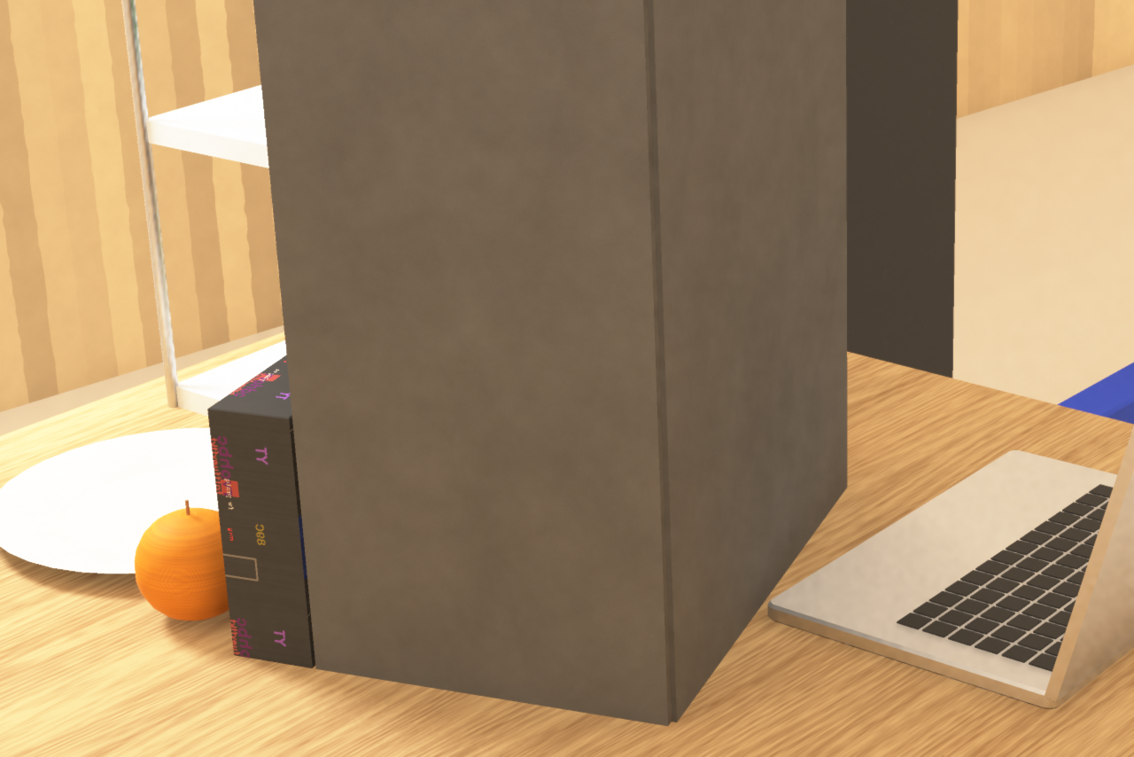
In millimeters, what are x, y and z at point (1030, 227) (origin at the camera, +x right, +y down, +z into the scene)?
(986, -321, 5014)

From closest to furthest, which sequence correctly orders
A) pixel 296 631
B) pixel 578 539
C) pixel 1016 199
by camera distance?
pixel 578 539 < pixel 296 631 < pixel 1016 199

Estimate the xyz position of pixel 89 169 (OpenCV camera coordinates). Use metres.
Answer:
(-0.864, -0.378, 4.274)

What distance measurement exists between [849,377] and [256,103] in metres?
0.529

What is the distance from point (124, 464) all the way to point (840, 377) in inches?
21.75

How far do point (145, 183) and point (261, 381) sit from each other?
426 mm

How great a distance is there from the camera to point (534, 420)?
1.371 metres

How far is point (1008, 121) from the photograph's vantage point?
5810mm

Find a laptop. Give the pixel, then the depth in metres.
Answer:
[991, 581], 1.544 metres

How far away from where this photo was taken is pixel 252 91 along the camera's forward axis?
75.79 inches

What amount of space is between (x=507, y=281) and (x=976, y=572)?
0.413 meters

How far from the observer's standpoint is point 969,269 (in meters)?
4.776

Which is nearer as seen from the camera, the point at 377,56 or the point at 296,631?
the point at 377,56

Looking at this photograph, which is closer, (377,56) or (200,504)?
(377,56)

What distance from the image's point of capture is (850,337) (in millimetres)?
3449

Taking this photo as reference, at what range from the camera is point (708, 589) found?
144.4 cm

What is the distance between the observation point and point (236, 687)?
1480mm

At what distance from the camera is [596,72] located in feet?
4.193
